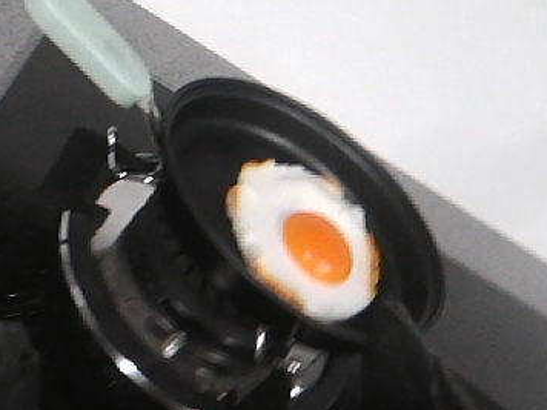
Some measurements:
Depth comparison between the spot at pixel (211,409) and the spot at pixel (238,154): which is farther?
the spot at pixel (238,154)

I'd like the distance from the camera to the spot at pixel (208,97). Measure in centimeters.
39.1 centimeters

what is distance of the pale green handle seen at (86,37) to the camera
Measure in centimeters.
30.3 centimeters

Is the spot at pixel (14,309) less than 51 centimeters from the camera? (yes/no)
yes

